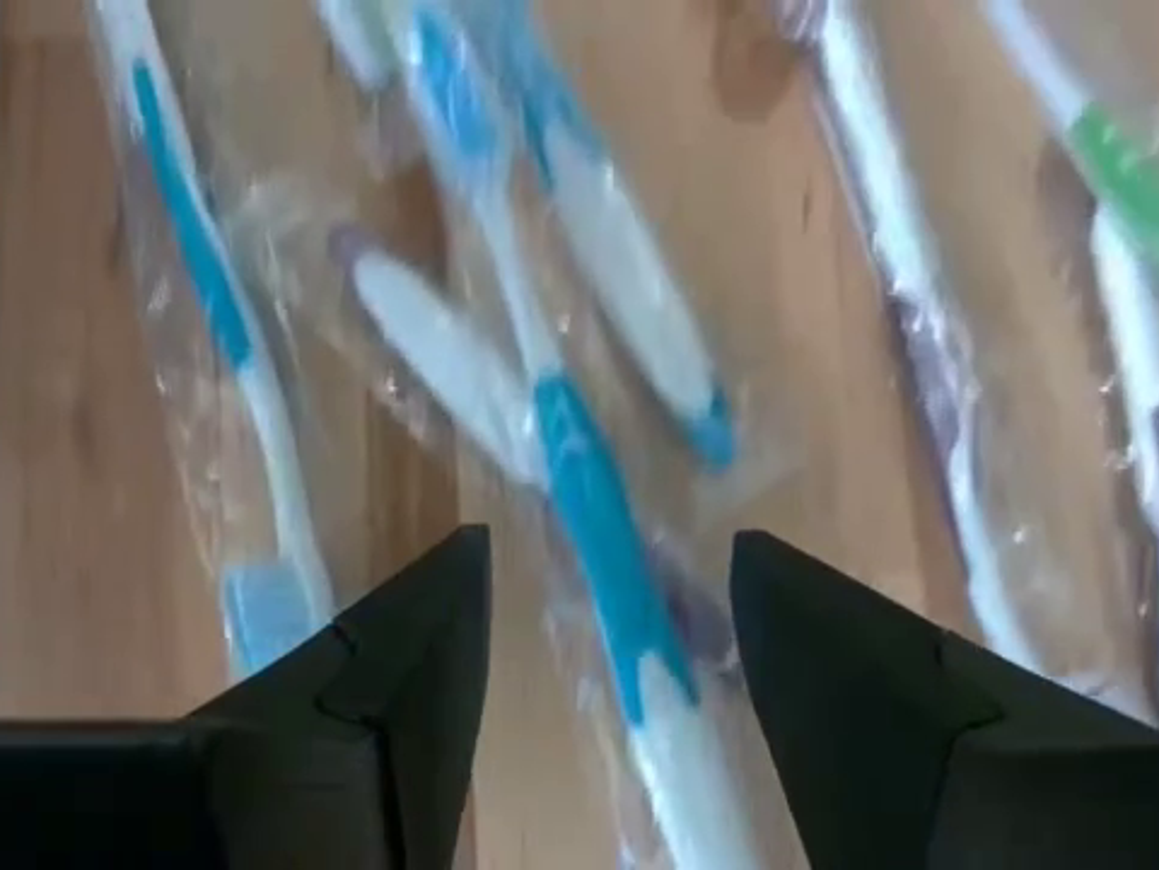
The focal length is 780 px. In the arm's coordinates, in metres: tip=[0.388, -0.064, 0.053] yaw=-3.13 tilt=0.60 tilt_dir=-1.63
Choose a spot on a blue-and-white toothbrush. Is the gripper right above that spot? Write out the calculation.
Blue-and-white toothbrush: at (575, 494)
Where the gripper would land: (595, 591)
Error right in the picture ≈ -0.004 m
Error up in the picture ≈ 0.017 m
Picture right, in the arm's axes = (cos(yaw), sin(yaw)) = (cos(-3.13), sin(-3.13)) = (-1.000, -0.012)
Picture up, in the arm's axes = (-sin(yaw), cos(yaw)) = (0.012, -1.000)
Move = error right · picture right + error up · picture up = -0.004 · (-1.000, -0.012) + 0.017 · (0.012, -1.000) = (0.004, -0.017) m
New position = tip + move = (0.388, -0.064) + (0.004, -0.017) = (0.392, -0.081) m
Distance to move = √(0.004² + (-0.017)²) = 0.017 m
Lined up (within 0.02 m)? 0.017 < 0.02, so yes
